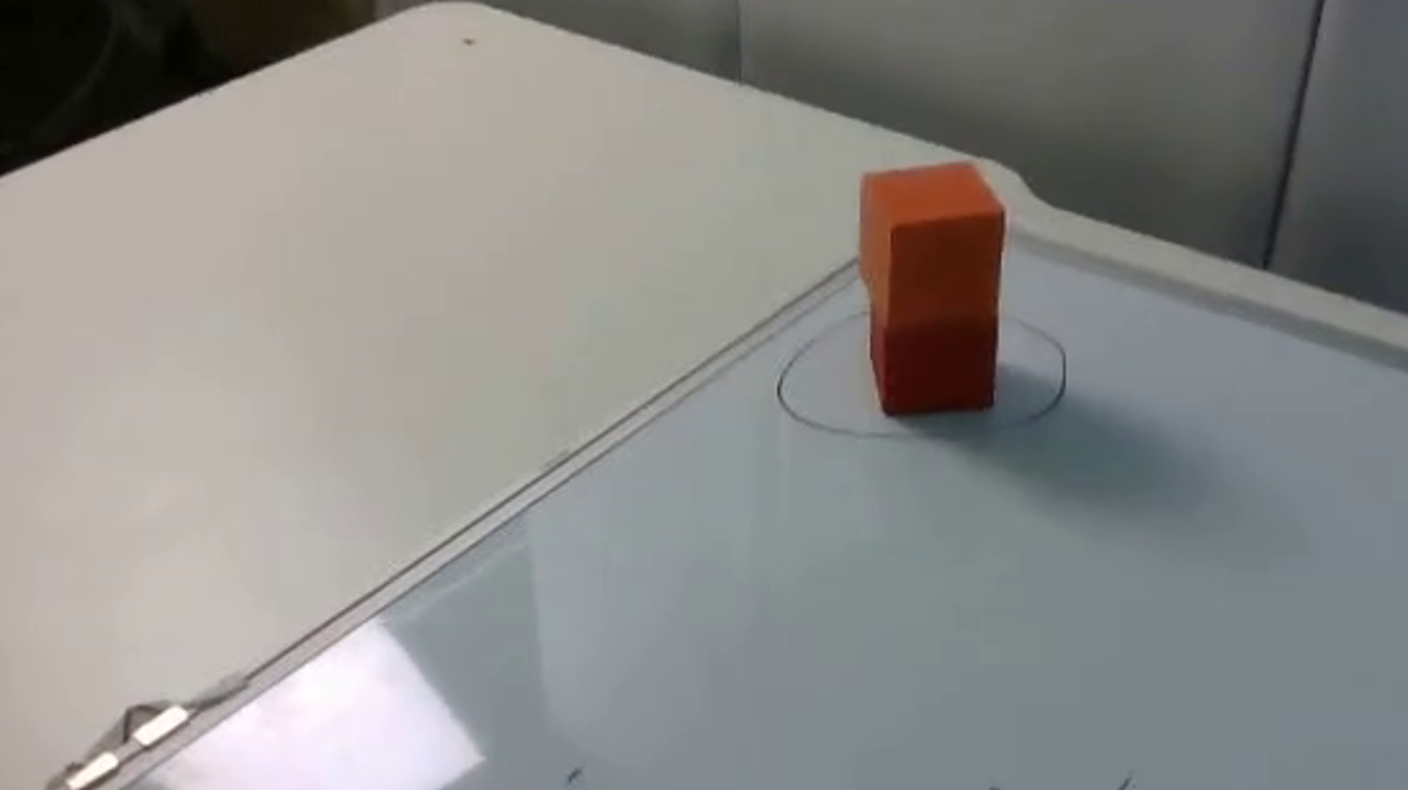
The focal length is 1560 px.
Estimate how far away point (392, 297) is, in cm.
82.2
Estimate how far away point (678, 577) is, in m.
0.632
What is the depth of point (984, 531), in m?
0.646
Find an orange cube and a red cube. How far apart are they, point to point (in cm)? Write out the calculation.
Orange cube: pixel (930, 230), depth ≈ 64.2 cm
Red cube: pixel (935, 356), depth ≈ 68.5 cm
Gap in the image plane ≈ 4.5 cm
Depth gap = 68.5 − 64.2 = 4.3 cm
Distance = √(gap in the image plane² + depth gap²) = √(4.5² + 4.3²) = 6.2 cm
